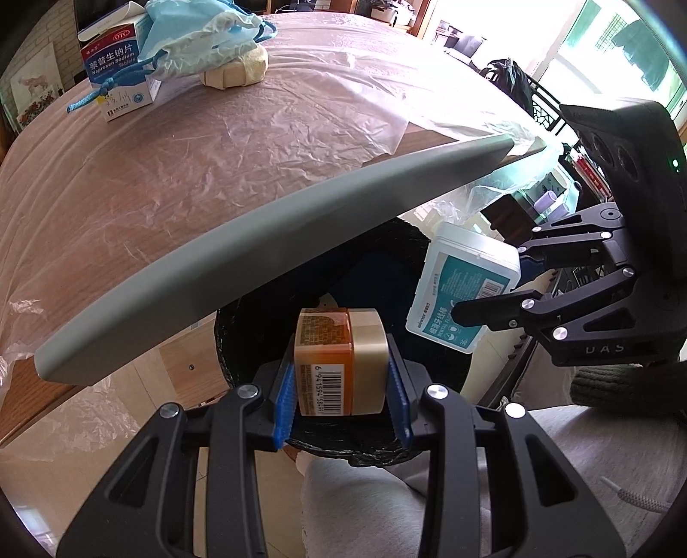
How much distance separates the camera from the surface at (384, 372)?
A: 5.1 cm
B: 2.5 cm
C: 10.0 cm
C
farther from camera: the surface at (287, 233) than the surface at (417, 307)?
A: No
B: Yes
A
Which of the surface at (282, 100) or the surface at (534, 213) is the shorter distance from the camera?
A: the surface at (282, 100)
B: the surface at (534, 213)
A
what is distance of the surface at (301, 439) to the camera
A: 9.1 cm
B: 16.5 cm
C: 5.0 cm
B
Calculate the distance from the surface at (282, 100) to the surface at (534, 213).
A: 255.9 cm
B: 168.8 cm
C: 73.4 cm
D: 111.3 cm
C
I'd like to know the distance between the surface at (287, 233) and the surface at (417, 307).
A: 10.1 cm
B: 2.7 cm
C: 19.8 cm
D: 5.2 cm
A
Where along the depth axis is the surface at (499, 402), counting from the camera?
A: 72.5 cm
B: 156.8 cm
A
